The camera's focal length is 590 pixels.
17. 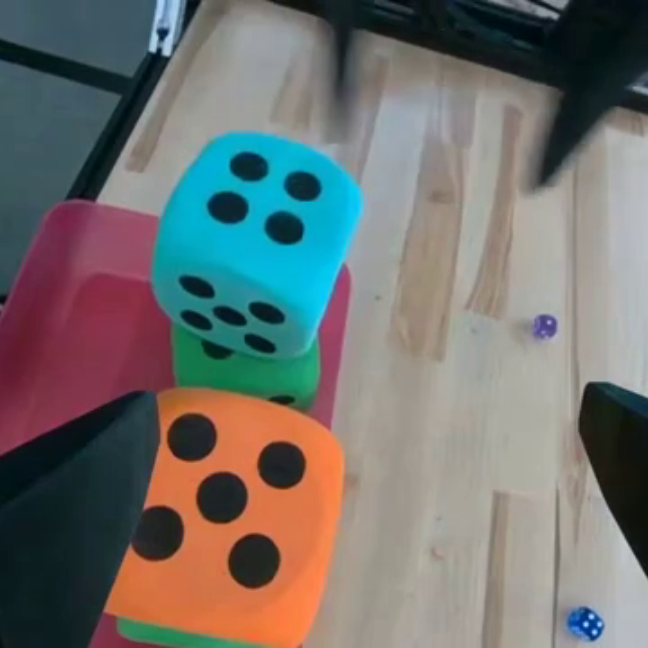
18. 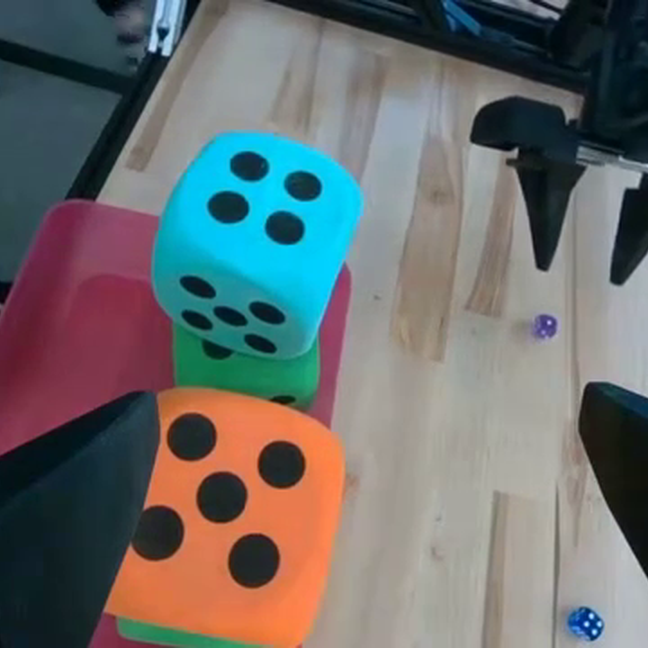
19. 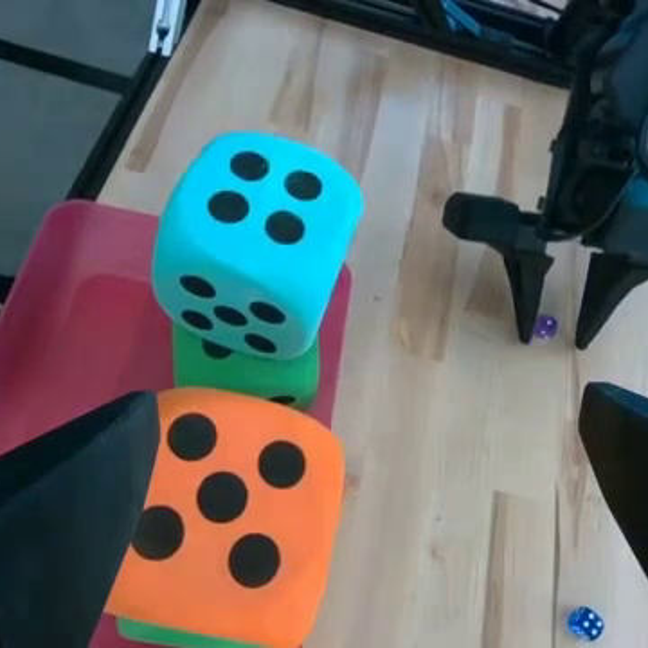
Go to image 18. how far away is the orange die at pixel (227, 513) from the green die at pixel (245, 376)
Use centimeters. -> 11.6cm
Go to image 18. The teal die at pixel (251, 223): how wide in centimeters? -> 7.6cm
